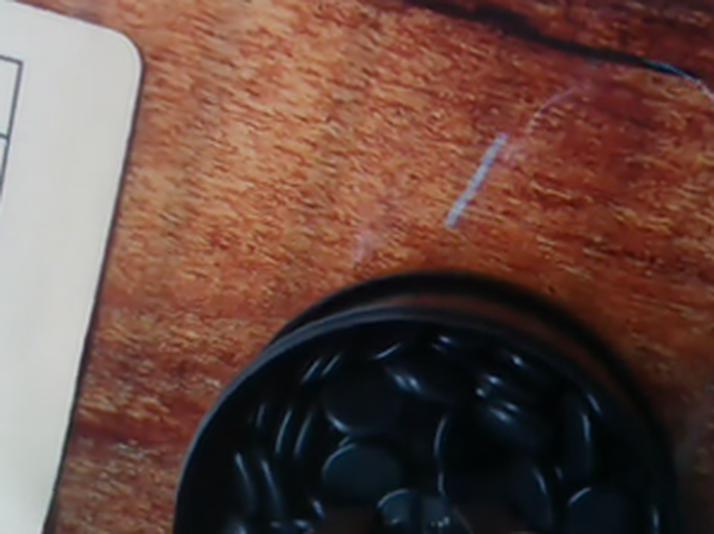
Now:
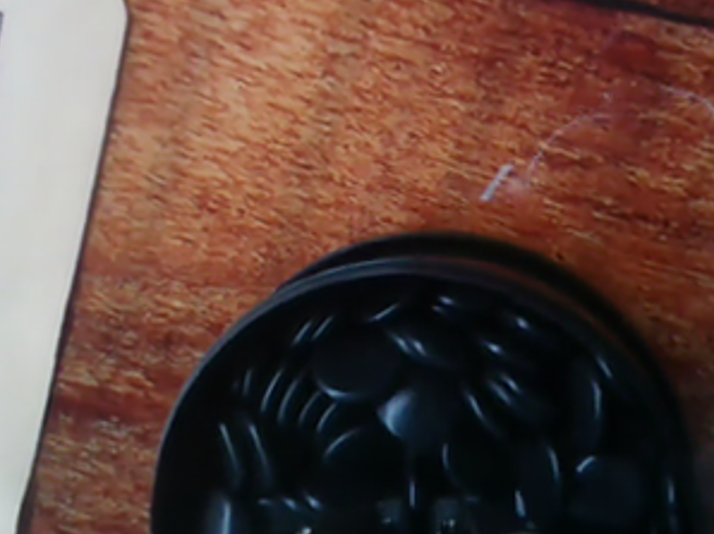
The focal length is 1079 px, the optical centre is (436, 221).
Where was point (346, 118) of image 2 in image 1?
[350, 161]
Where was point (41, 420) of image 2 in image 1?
[63, 443]
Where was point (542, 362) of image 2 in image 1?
[536, 394]
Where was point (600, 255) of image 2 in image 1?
[590, 289]
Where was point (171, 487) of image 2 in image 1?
[190, 513]
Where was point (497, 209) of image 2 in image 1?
[492, 245]
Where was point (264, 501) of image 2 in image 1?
[276, 524]
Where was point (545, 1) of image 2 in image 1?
[536, 52]
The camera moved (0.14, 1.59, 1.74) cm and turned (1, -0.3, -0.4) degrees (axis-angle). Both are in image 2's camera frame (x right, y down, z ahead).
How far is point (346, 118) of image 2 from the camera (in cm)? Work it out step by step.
Match in image 1: (350, 161)
Lens distortion: small
Corrected for the turn = (350, 161) rotated by (-1, 0.3, 0.4) degrees = (356, 179)
Parallax in y = 179 - 118 = 61 px
Pixels from centre = 179 - 221 = -42 px
Depth = (focal length × move down - pixels from centre × move ahead) / parallax = (1079 × 1.59 - (-42) × 1.74) / 61 = (1715.61 - (-73.08)) / 61 = 1788.69 / 61 = 29.3 cm
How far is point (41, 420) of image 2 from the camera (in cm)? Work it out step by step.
Match in image 1: (63, 443)
Lens distortion: small
Corrected for the turn = (63, 443) rotated by (-1, 0.3, 0.4) degrees = (66, 460)
Parallax in y = 460 - 420 = 40 px
Pixels from centre = 460 - 221 = 239 px
Depth = (focal length × move down - pixels from centre × move ahead) / parallax = (1079 × 1.59 - 239 × 1.74) / 40 = (1715.61 - 415.86) / 40 = 1299.75 / 40 = 32.5 cm
